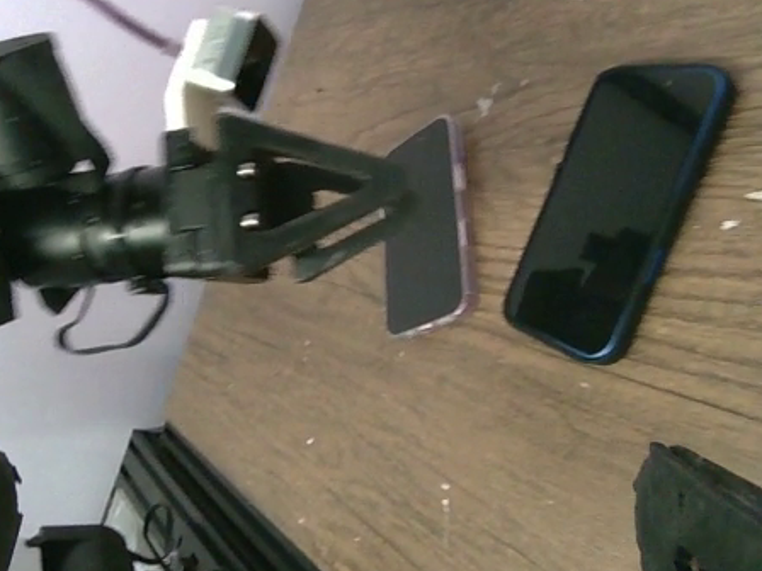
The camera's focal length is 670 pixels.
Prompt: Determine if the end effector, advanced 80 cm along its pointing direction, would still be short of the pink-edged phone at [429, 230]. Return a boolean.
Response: False

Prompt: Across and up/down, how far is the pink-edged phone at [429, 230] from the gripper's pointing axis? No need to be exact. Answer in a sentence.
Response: You'd move 7 cm right and 10 cm down.

